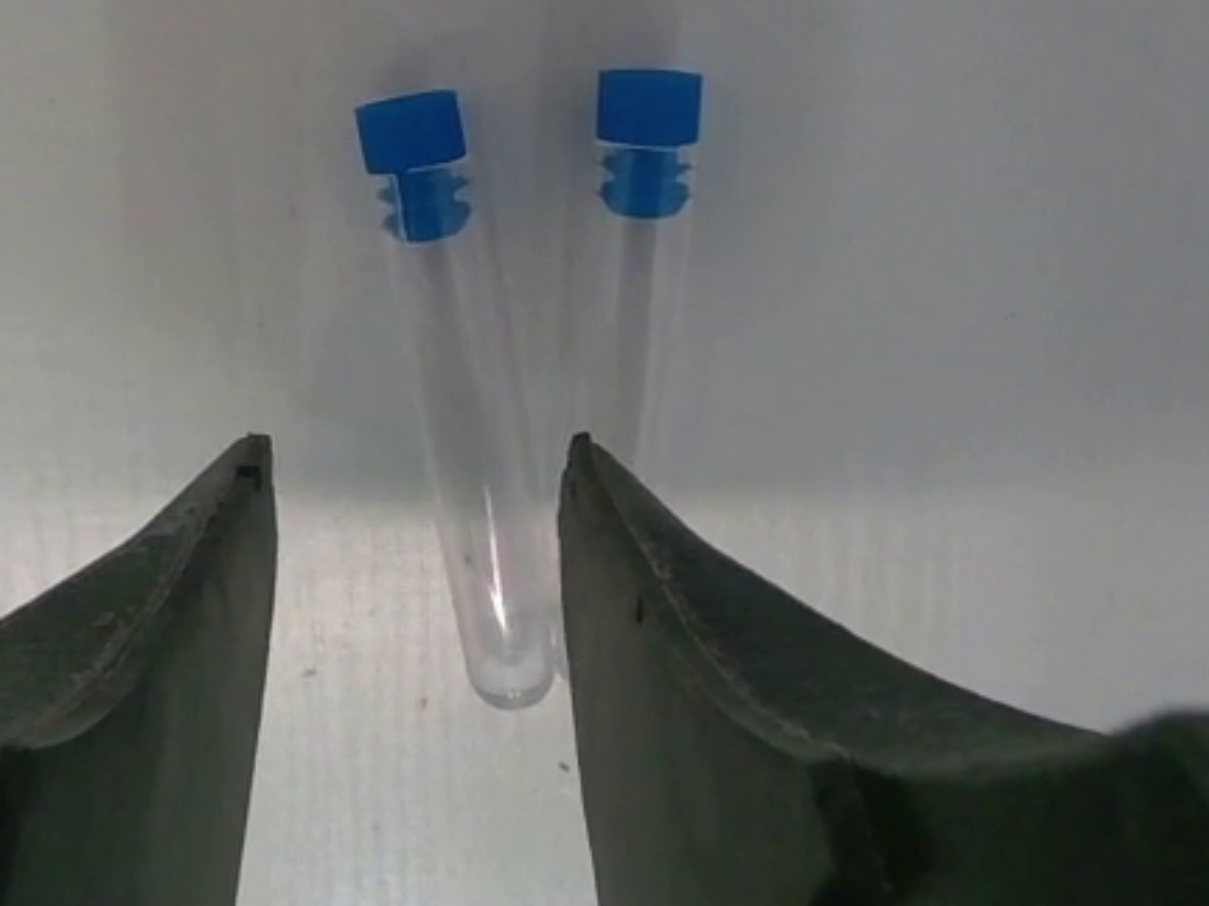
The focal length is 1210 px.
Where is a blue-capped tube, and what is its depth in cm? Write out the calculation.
Pixel: (441, 259)
Endpoints: (422, 409), (521, 389)
Apparent span = sqrt((521 - 422)**2 + (409 - 389)**2) = 101 px
Physical span ~ 1.3 cm
Distance from the camera = focal length * physical span / apparent span = 1210 * 1.3 / 101 = 15.6 cm
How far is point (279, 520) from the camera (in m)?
0.148
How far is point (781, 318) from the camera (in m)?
0.156
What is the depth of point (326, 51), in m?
0.148
